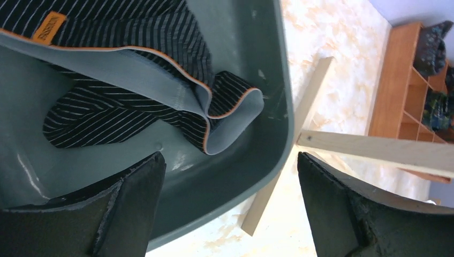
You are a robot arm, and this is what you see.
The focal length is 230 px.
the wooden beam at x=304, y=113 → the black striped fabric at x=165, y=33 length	8.4 inches
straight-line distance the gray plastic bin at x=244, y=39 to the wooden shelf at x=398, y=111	13.0 inches
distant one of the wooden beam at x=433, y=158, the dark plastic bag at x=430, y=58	the dark plastic bag
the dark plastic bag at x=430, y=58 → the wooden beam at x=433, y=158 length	13.3 inches
